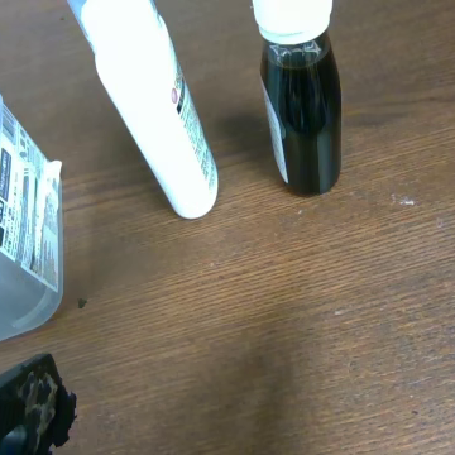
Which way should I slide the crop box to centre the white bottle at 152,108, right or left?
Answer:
Left.
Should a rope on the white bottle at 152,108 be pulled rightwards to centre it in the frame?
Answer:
Yes.
